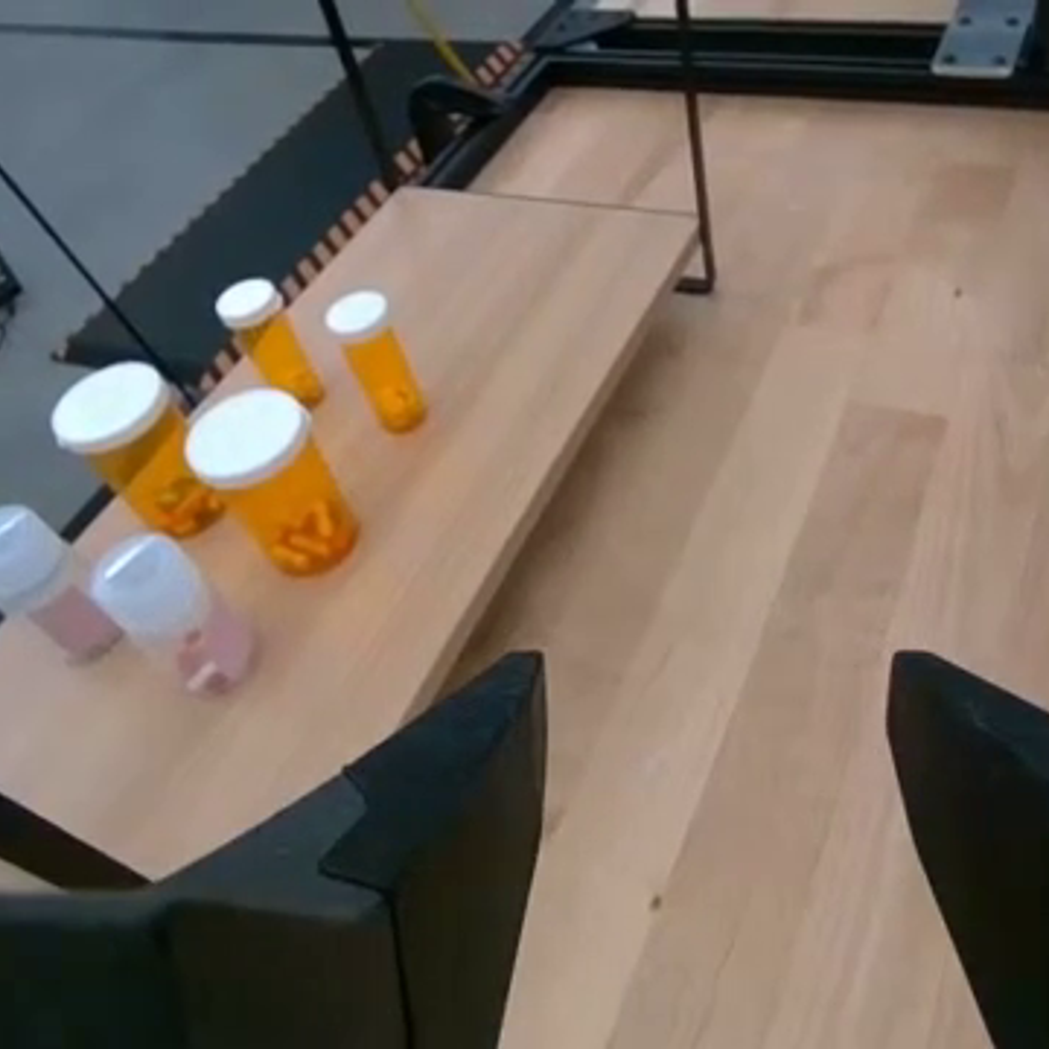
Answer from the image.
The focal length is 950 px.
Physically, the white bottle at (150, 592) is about three inches in length.
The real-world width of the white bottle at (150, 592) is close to one inch.
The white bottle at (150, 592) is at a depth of twelve inches.
